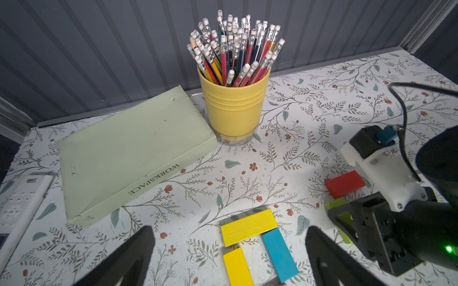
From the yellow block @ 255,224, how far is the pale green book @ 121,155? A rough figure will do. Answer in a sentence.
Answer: The vector from the yellow block @ 255,224 to the pale green book @ 121,155 has a length of 27 cm.
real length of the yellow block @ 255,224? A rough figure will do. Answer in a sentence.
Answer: At full length, the yellow block @ 255,224 measures close to 9 cm.
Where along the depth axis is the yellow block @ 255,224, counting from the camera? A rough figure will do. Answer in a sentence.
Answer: The camera is separated from the yellow block @ 255,224 by 26 cm.
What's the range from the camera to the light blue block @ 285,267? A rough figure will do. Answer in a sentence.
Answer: From the lens, the light blue block @ 285,267 is about 23 cm away.
